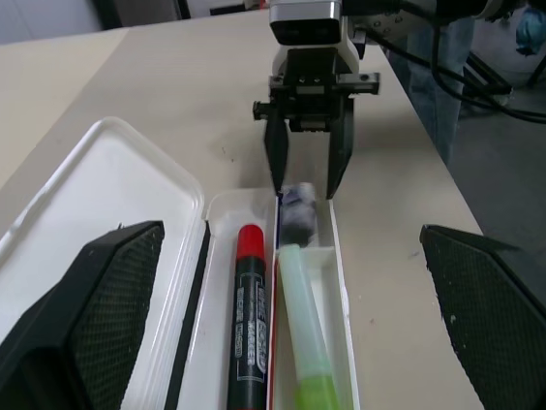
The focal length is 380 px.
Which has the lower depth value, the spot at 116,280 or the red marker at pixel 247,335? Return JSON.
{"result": "spot at 116,280"}
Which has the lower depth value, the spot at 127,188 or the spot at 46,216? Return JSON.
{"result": "spot at 46,216"}
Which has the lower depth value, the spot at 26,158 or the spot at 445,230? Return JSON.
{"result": "spot at 445,230"}
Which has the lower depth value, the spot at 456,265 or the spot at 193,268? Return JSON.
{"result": "spot at 456,265"}
